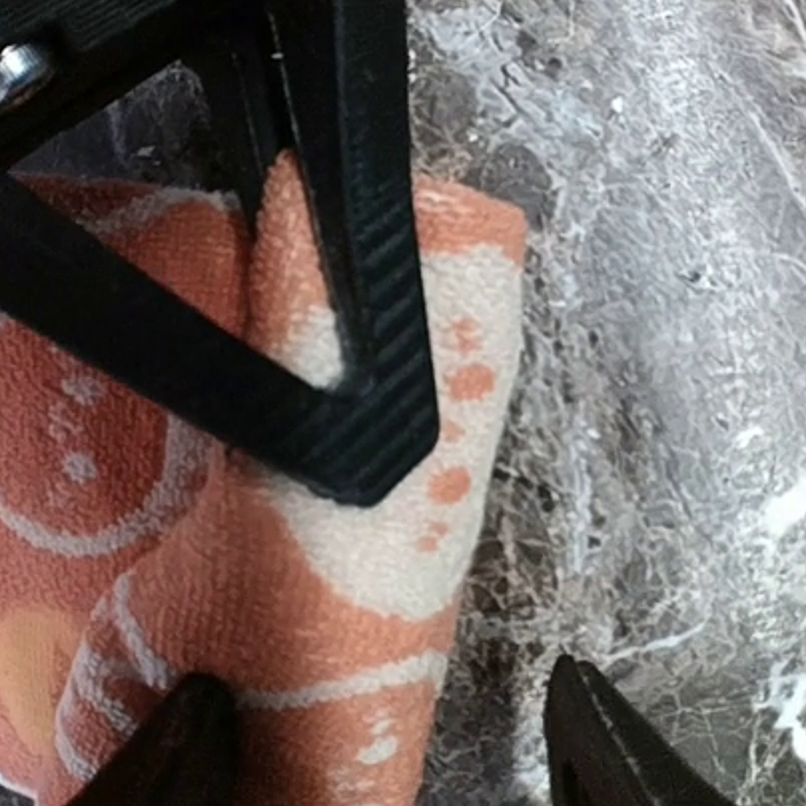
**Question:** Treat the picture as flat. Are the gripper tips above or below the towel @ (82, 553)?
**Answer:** below

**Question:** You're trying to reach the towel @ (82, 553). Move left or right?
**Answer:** left

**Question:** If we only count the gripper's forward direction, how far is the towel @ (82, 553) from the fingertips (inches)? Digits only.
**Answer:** 0.9

